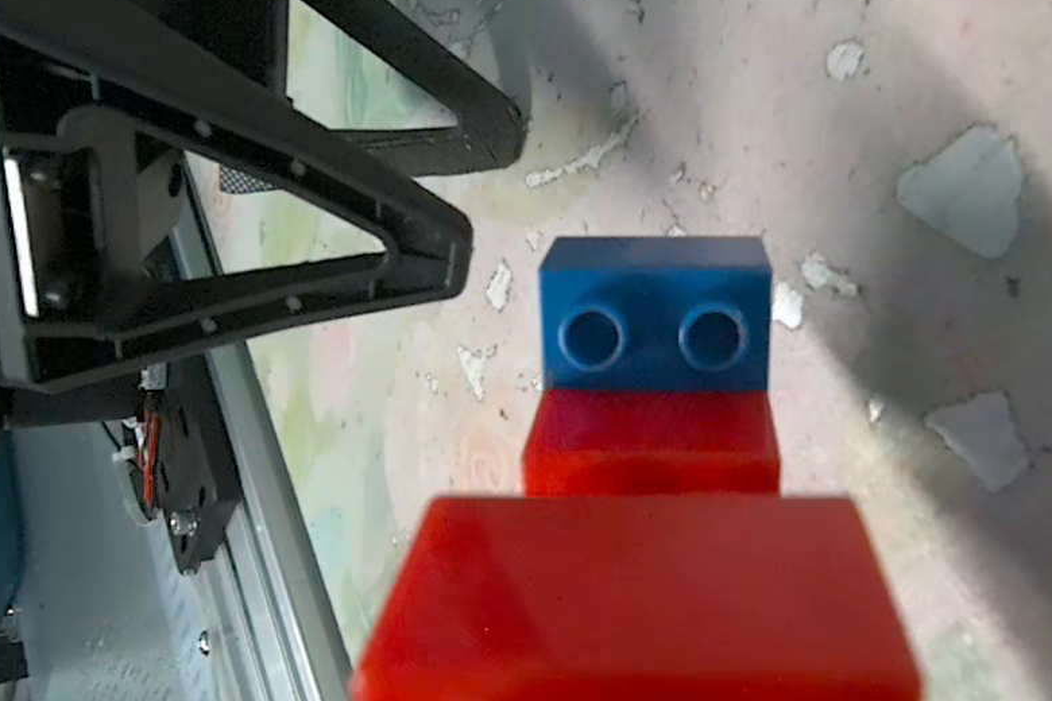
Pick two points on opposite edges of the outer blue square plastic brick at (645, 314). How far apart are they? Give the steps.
Physical size ≈ 2.5 cm
Endpoints: (541, 314), (768, 314)
Size in the image = 768 − 541 = 227 px
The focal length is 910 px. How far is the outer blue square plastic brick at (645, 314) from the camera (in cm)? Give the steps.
Distance = focal length × physical size / size in the image = 910 × 2.5 / 227 = 10.0 cm
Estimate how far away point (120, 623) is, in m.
0.499
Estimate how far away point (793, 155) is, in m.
0.164
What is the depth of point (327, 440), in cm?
30.6
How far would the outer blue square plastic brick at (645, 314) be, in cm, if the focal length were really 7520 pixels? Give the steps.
Distance = focal length × physical size / size in the image = 7520 × 2.5 / 227 = 82.8 cm
